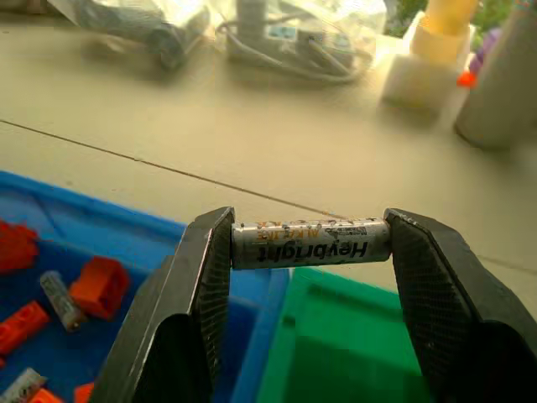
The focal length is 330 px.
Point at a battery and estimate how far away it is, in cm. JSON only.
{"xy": [310, 243], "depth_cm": 9.6}
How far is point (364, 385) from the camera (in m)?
0.180
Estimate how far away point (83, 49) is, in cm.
44.5
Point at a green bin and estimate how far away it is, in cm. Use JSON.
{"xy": [336, 353], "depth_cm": 18.6}
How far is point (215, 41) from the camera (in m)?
0.460
